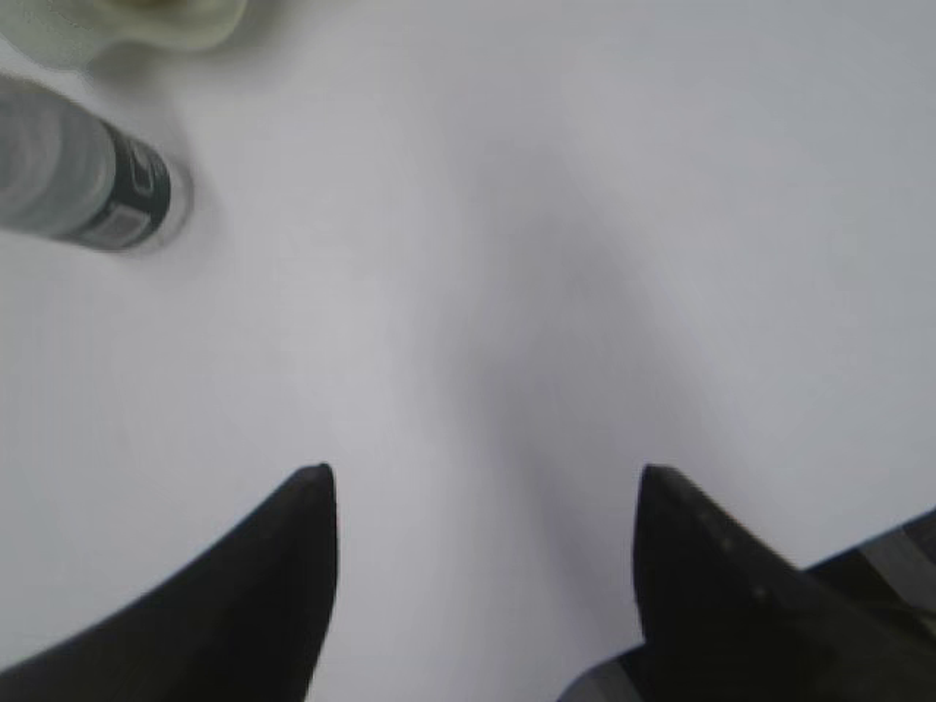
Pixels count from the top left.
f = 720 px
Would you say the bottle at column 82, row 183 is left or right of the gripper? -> left
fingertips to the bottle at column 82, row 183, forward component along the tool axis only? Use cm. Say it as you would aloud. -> eighteen centimetres
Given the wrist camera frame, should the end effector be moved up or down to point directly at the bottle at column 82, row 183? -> up
